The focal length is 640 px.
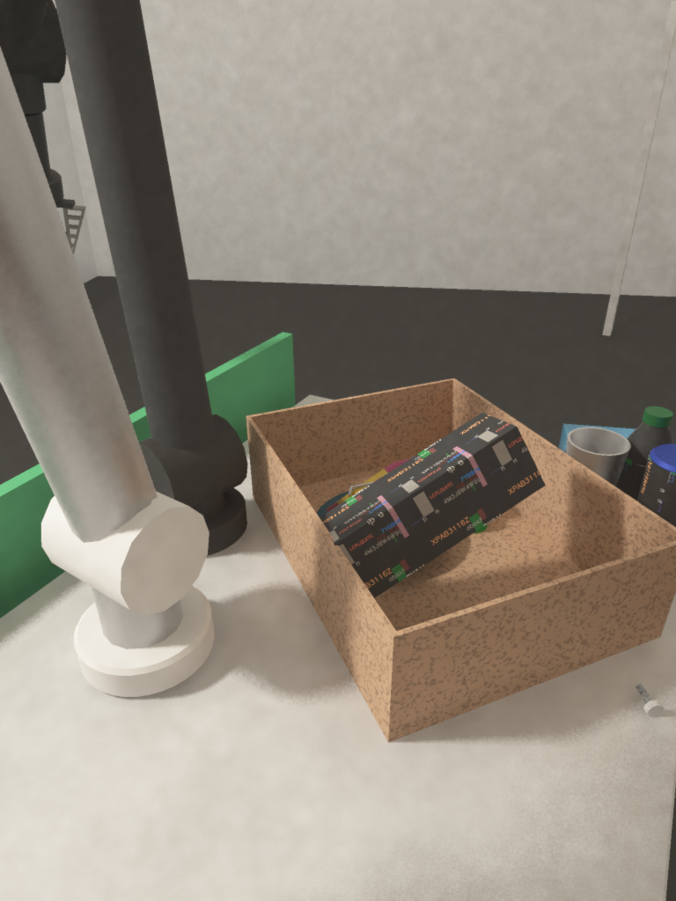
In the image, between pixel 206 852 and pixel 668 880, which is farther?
pixel 668 880

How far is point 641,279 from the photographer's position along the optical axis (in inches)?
153.91

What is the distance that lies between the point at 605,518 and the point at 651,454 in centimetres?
10.4

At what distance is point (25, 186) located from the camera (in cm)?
36.9

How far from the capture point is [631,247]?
383.1cm

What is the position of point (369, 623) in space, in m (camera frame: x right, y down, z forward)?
(0.025, 0.140, 0.516)

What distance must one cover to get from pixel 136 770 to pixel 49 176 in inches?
26.97

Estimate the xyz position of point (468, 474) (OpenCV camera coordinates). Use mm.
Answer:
(119, 22, 580)

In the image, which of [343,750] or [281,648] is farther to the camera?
[281,648]

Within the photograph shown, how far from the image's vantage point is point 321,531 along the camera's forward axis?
58.9 cm

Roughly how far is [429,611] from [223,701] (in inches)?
8.82

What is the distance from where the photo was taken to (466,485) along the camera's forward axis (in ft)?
1.911

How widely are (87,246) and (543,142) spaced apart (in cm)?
294.7

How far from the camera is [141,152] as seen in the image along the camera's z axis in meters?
0.579

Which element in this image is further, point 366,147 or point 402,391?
point 366,147

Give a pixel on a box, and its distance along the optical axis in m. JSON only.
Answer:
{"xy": [433, 501], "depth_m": 0.579}

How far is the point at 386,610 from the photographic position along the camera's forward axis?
0.661 meters

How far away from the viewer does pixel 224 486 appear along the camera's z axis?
0.740 metres
